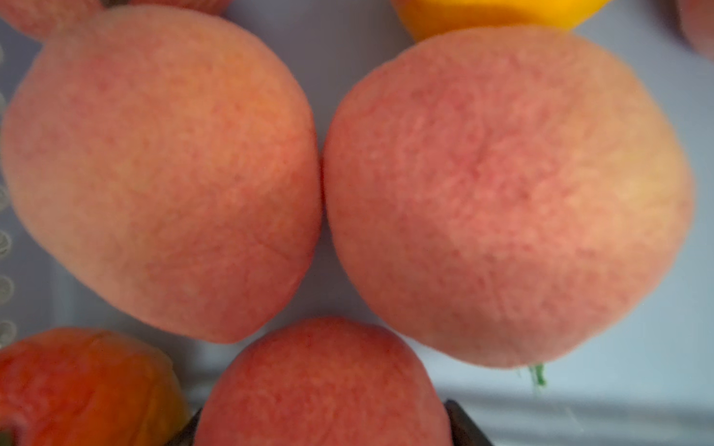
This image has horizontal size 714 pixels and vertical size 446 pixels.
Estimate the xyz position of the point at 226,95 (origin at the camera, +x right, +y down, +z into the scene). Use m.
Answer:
(-0.025, -0.022, 0.060)

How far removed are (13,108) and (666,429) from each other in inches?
8.09

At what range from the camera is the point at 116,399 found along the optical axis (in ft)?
0.243

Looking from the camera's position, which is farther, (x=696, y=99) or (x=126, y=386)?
(x=696, y=99)

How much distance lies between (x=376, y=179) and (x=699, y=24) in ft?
0.344

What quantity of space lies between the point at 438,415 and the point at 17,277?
146 millimetres

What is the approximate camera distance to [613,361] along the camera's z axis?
4.79 inches

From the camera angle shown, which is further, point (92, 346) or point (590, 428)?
point (590, 428)

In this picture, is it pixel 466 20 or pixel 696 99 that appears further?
pixel 696 99

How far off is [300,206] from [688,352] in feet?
0.469

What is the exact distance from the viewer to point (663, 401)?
0.403ft

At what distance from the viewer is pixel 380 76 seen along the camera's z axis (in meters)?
0.067

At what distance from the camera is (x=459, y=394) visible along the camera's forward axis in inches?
4.81

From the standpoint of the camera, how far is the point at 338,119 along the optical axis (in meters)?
0.071

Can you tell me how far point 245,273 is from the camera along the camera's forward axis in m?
0.067

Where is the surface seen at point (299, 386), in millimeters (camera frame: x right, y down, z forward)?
(-13, 33, 68)

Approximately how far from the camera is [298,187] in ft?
0.233
